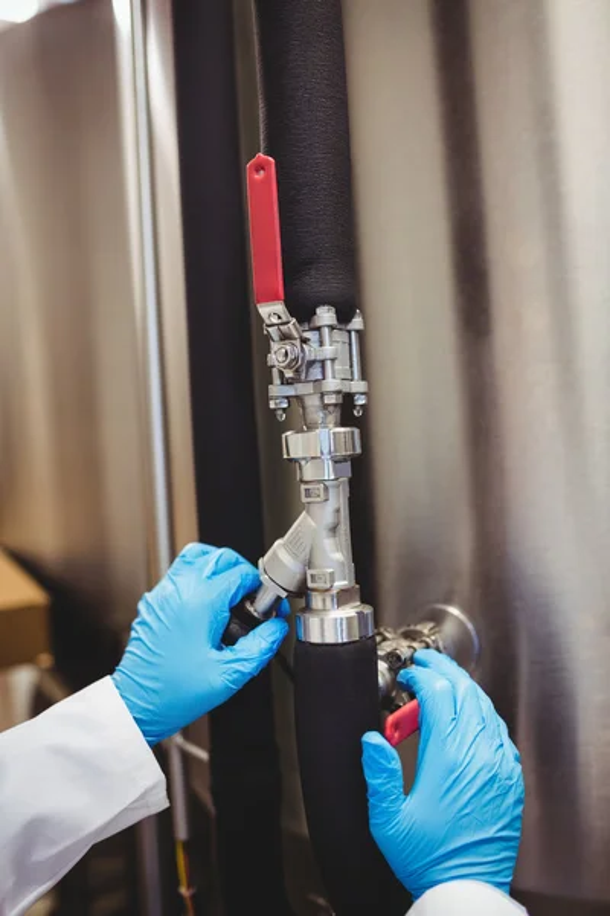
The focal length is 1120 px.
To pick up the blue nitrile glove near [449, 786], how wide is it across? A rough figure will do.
The width of the blue nitrile glove near [449, 786] is 99 millimeters.
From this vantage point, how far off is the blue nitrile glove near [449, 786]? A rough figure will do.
The blue nitrile glove near [449, 786] sits 726 millimeters from the camera.
